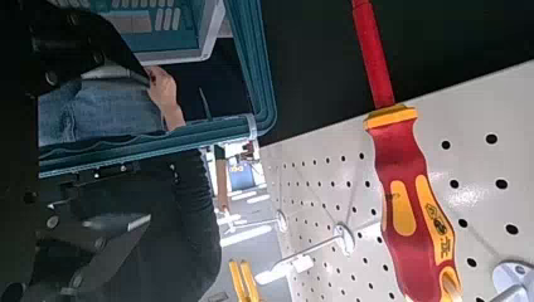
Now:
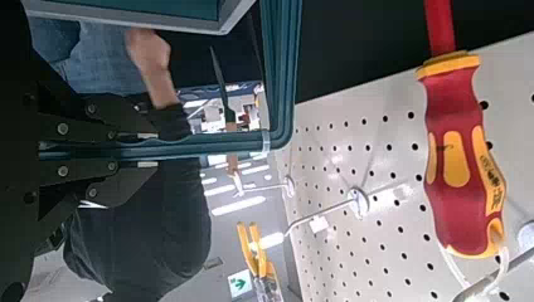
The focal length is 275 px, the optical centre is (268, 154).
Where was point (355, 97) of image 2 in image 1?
[334, 135]
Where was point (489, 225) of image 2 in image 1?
[441, 275]
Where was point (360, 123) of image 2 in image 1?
[340, 160]
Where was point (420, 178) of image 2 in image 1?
hidden
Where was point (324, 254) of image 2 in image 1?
[317, 292]
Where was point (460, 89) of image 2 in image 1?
[401, 141]
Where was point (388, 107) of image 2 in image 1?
[363, 145]
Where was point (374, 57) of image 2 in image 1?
[349, 96]
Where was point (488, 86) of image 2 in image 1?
[445, 127]
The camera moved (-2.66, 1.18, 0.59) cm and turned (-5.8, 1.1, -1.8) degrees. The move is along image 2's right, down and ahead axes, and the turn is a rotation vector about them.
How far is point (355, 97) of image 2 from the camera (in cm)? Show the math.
Same point in image 1: (334, 135)
Lens distortion: small
Without the rotation = (334, 135) rotated by (5.8, -1.1, 1.8) degrees = (330, 109)
Shift in x = 330 − 355 = -25 px
Pixels from centre = 330 − 268 = 62 px
Depth = (focal length × move right − pixels from centre × move ahead) / shift = (275 × (-2.66) − 62 × 0.59) / (-25) = (-731.5 − 36.58) / (-25) = -768.08 / (-25) = 30.7 cm
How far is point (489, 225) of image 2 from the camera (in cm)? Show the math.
Same point in image 1: (441, 275)
Lens distortion: small
Without the rotation = (441, 275) rotated by (5.8, -1.1, 1.8) degrees = (424, 247)
Shift in x = 424 − 489 = -65 px
Pixels from centre = 424 − 268 = 156 px
Depth = (focal length × move right − pixels from centre × move ahead) / shift = (275 × (-2.66) − 156 × 0.59) / (-65) = (-731.5 − 92.04) / (-65) = -823.54 / (-65) = 12.7 cm
